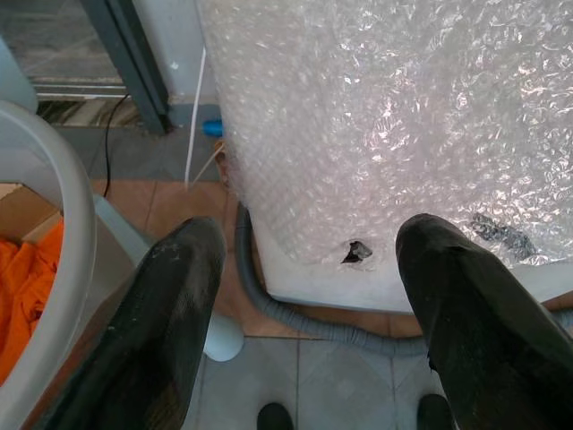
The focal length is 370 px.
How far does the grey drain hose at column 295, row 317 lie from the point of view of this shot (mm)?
753
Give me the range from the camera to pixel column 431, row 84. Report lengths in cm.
18.8
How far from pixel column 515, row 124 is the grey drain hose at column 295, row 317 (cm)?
62.4
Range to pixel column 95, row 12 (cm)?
73.3
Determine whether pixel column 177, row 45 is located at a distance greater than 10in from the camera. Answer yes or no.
Yes.
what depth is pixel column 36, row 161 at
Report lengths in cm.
33.2
